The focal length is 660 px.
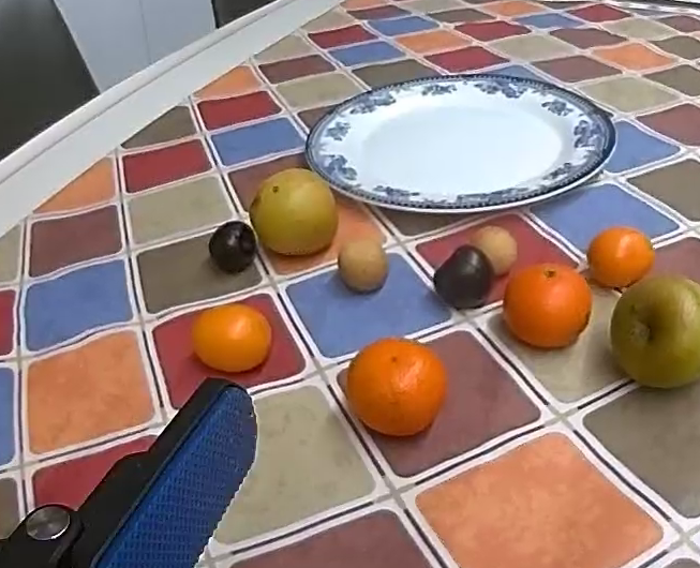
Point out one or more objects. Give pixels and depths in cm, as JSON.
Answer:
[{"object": "green pear", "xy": [666, 330], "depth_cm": 23.7}, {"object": "empty blue-rimmed white plate", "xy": [460, 143], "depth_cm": 45.3}, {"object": "yellow pear", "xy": [294, 210], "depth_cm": 34.5}]

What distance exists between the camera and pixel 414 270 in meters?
0.349

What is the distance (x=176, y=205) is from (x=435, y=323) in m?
0.211

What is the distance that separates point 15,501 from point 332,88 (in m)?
0.440

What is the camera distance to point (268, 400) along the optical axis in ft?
0.943

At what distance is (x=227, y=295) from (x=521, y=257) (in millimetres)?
159

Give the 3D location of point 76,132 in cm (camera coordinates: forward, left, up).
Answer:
(56.9, 26.1, 12.7)

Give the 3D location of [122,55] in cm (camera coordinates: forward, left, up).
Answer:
(124.5, 48.6, 43.7)

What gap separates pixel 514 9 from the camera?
742mm

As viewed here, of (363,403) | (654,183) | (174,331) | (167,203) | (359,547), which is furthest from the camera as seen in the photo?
(167,203)

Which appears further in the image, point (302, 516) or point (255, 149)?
point (255, 149)

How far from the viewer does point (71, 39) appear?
94.2cm

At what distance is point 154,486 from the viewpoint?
0.089 m

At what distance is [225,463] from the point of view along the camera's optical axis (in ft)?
0.364

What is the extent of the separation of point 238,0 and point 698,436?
1.000 m

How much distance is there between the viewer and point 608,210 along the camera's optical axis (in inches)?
14.56

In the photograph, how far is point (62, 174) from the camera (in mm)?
499

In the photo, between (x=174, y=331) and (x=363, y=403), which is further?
(x=174, y=331)
